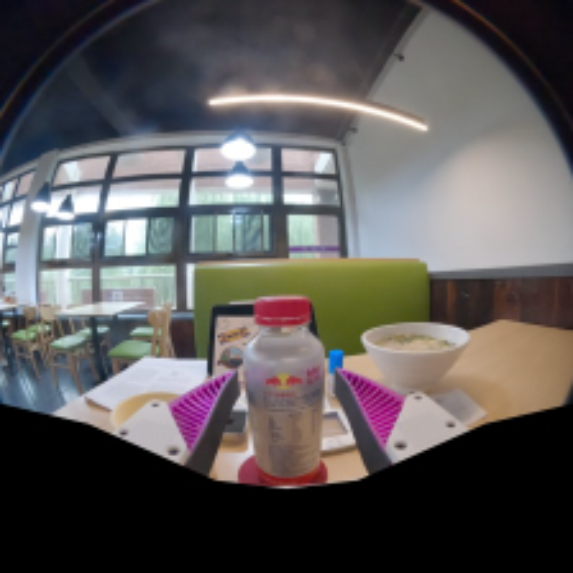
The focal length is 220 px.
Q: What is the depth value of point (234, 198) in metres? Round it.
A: Roughly 2.9 m.
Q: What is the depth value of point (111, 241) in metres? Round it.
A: Roughly 2.4 m.
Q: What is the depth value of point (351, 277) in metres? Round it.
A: Roughly 1.1 m.
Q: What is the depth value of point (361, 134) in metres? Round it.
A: Roughly 2.3 m.
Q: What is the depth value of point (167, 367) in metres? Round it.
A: Roughly 0.5 m.
